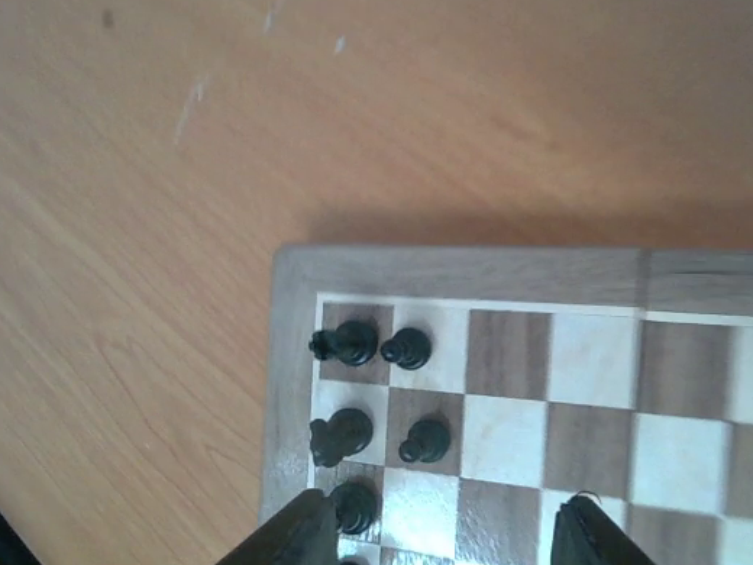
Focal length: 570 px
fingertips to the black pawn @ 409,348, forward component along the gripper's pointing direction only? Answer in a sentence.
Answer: The forward distance from the fingertips along the gripper's pointing direction to the black pawn @ 409,348 is 10.7 centimeters.
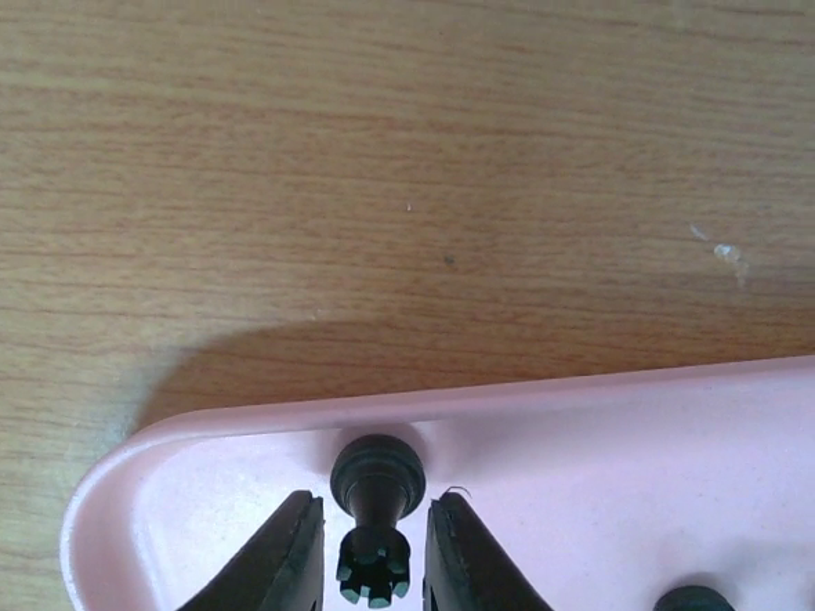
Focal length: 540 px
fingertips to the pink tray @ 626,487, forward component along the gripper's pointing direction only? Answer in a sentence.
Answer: The forward distance from the fingertips along the gripper's pointing direction to the pink tray @ 626,487 is 0.9 centimeters.
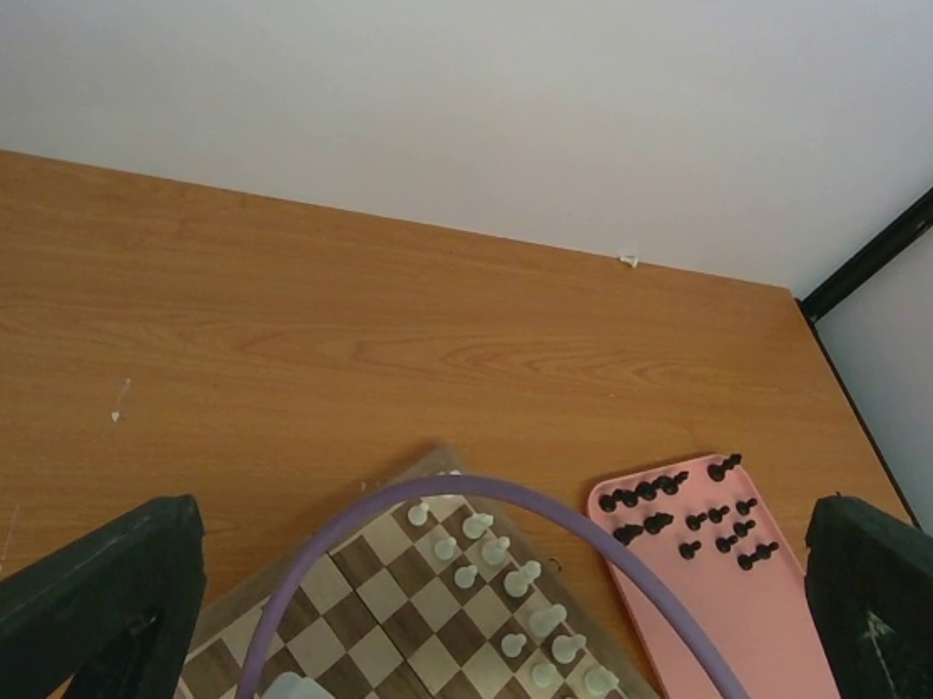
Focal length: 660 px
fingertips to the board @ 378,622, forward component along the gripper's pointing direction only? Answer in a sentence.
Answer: The forward distance from the fingertips along the gripper's pointing direction to the board @ 378,622 is 26.0 centimeters.
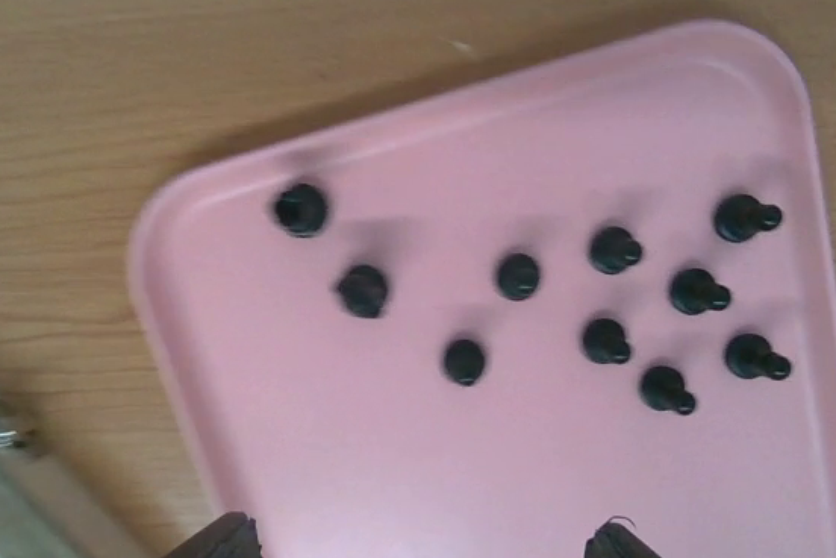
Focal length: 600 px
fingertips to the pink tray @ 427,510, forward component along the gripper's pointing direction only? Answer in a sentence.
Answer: The forward distance from the fingertips along the gripper's pointing direction to the pink tray @ 427,510 is 9.9 centimeters.
